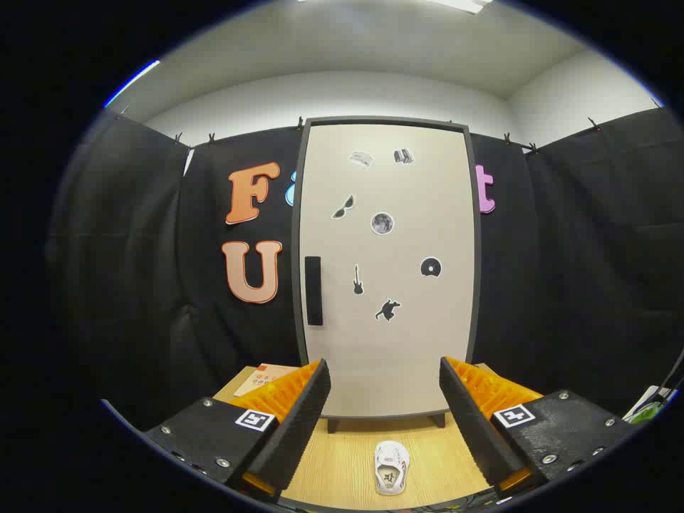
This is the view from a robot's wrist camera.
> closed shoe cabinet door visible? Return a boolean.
True
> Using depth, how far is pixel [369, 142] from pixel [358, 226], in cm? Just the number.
19.2
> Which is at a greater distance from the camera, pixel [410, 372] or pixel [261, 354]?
pixel [261, 354]
